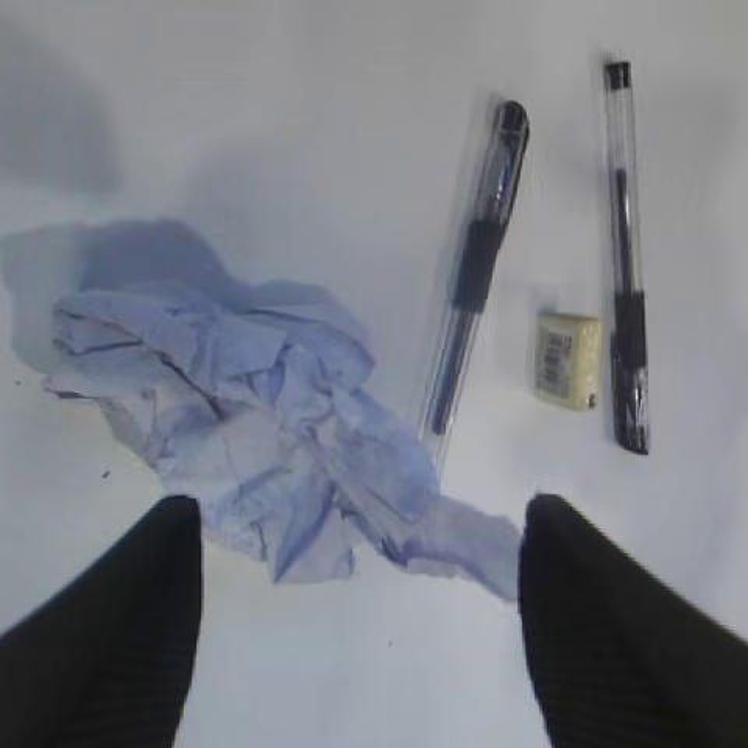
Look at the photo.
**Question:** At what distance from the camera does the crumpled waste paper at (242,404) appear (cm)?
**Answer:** 18.8 cm.

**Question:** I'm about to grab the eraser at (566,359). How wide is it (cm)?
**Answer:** 2.4 cm.

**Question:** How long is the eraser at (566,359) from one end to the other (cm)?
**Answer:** 3.3 cm.

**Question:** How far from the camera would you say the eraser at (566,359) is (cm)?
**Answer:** 26.7 cm.

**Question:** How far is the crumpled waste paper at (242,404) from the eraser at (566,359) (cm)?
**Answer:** 12.9 cm.

